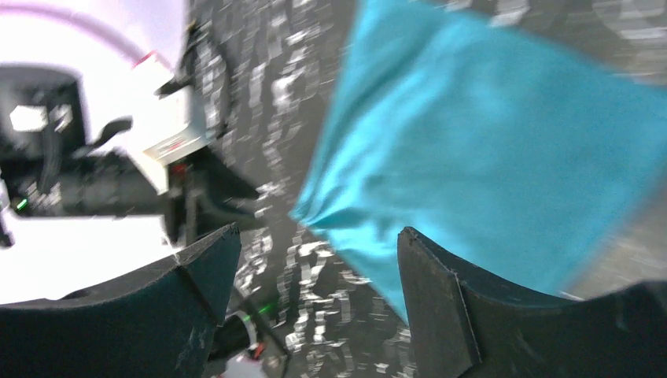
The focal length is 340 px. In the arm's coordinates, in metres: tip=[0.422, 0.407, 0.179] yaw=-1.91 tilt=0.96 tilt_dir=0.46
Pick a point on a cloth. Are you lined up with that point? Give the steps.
Cloth: pixel (491, 146)
Where the gripper would land if it went straight down: (471, 177)
Error right in the picture ~ 0.014 m
Error up in the picture ~ 0.024 m
Picture right, in the arm's axes = (cos(yaw), sin(yaw)) = (cos(-1.91), sin(-1.91)) = (-0.333, -0.943)
Picture up, in the arm's axes = (-sin(yaw), cos(yaw)) = (0.943, -0.333)
Move = error right * picture right + error up * picture up = 0.014 * (-0.333, -0.943) + 0.024 * (0.943, -0.333) = (0.018, -0.021) m
Target = tip + move = (0.422, 0.407) + (0.018, -0.021) = (0.440, 0.386) m
Distance to move = sqrt(0.018**2 + (-0.021)**2) = 0.028 m
Lined up (within 0.02 m)? 0.028 >= 0.02, so no
